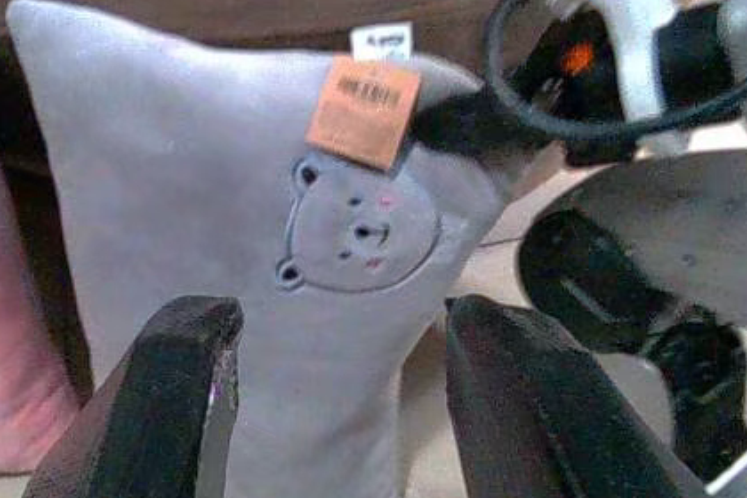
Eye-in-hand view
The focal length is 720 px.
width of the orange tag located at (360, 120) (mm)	43
